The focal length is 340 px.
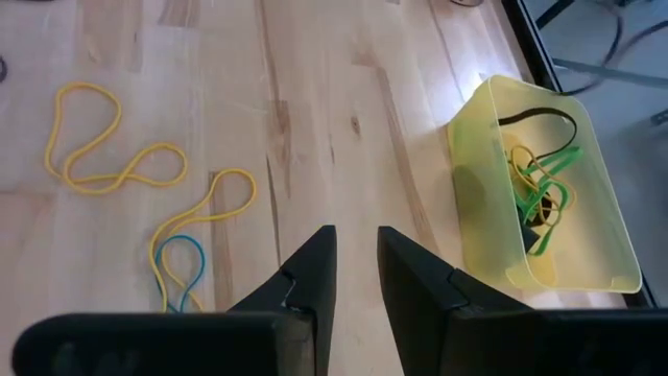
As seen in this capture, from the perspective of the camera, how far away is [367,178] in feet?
0.954

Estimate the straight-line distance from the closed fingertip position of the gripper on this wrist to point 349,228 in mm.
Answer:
159

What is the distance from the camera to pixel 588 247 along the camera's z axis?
1.018 feet

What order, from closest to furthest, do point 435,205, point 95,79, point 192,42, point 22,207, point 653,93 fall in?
point 22,207, point 95,79, point 192,42, point 435,205, point 653,93

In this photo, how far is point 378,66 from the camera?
34.3cm

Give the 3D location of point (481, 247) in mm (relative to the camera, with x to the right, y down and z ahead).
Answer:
(124, 50, 281)

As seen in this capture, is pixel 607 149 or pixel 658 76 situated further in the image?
pixel 658 76

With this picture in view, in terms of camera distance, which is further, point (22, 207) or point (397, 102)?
point (397, 102)

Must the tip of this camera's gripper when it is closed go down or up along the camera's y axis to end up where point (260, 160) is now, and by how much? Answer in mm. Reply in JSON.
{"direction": "up", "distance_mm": 39}

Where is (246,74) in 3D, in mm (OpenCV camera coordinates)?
(-71, -94, 284)

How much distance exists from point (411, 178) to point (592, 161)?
0.577 ft

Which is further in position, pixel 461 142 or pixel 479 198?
pixel 461 142

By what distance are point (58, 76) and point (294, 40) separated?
7.30 inches

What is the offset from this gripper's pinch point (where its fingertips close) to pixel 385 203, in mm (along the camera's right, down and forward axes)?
(35, -5, 179)

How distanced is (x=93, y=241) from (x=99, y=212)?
0.018 metres

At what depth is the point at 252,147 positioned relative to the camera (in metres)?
0.263

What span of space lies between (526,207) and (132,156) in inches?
13.10

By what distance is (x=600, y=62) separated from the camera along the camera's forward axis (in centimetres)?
235.6

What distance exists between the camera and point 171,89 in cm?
25.5

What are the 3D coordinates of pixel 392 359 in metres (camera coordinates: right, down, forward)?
(0.044, 0.124, 0.243)

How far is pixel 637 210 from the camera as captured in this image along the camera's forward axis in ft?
6.275

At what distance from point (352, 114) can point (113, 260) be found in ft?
0.704

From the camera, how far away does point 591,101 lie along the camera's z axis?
2157 millimetres

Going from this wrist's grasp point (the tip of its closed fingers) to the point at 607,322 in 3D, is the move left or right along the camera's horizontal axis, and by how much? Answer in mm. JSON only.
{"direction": "right", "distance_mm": 18}

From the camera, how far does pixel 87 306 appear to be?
191 mm

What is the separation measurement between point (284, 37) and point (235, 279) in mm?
219

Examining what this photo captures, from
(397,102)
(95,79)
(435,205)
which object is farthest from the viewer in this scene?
(397,102)
